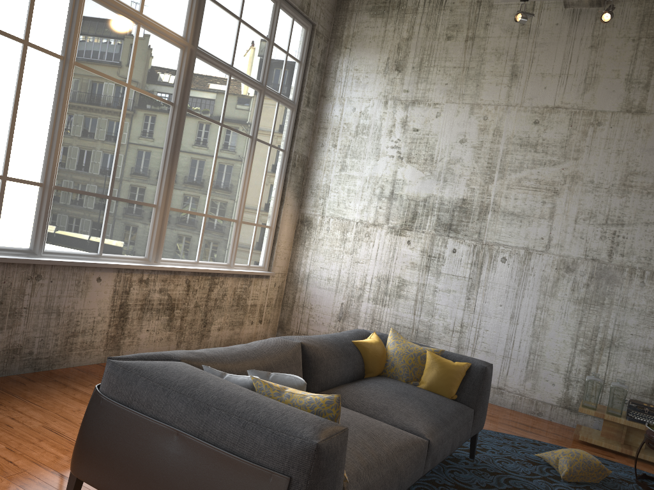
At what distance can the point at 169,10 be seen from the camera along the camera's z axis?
5.44 meters

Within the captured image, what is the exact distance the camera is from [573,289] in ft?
20.7

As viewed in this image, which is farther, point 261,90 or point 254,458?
point 261,90

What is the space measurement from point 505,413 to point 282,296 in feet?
11.1

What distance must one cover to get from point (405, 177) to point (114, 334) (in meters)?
4.00

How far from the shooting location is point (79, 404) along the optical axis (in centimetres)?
426

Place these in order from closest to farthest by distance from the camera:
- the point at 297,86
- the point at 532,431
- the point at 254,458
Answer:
the point at 254,458 → the point at 532,431 → the point at 297,86

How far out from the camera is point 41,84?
4.46 metres

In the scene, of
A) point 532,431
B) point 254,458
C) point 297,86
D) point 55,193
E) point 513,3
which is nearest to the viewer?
point 254,458

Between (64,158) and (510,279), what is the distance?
192 inches

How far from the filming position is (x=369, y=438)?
3.02 meters

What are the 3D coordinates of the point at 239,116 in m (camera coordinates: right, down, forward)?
(-1.03, -1.72, 6.63)

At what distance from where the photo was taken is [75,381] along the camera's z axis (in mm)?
4754

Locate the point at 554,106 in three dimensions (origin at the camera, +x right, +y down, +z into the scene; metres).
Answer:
(2.62, -1.81, 6.51)

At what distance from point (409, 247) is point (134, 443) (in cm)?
522

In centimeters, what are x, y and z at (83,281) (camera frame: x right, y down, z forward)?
(-217, 17, 506)

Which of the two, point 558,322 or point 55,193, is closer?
point 55,193

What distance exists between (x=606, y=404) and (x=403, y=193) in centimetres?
339

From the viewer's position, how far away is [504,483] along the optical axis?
423 cm

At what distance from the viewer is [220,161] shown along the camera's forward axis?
6.48 m

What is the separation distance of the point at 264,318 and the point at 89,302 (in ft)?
9.65

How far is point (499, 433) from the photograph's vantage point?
5507mm

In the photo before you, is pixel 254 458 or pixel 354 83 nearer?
pixel 254 458
